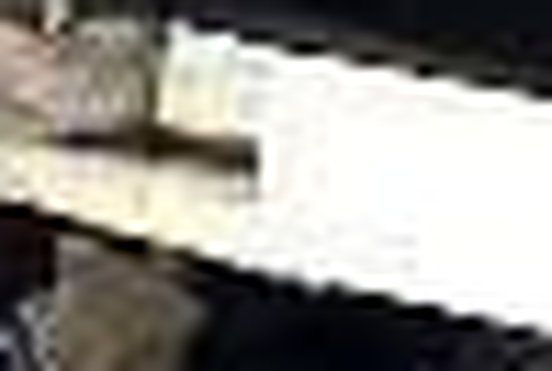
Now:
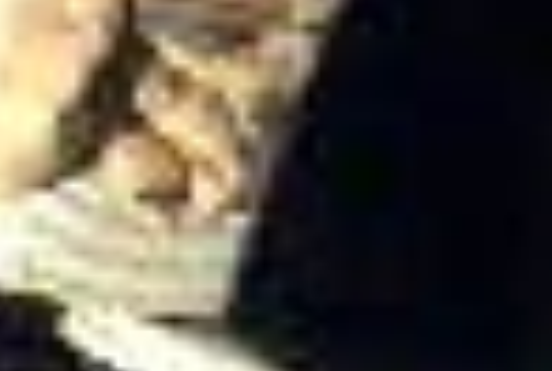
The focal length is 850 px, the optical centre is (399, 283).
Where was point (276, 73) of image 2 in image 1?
out of view
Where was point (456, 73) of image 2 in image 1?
out of view
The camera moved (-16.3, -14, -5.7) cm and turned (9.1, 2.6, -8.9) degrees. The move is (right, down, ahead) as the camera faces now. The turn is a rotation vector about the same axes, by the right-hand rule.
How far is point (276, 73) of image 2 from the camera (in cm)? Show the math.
In image 1: out of view, so can't triangulate
Depth ≈ 102.7 cm
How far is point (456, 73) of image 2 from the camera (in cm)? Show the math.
In image 1: out of view, so can't triangulate
Depth ≈ 39.6 cm
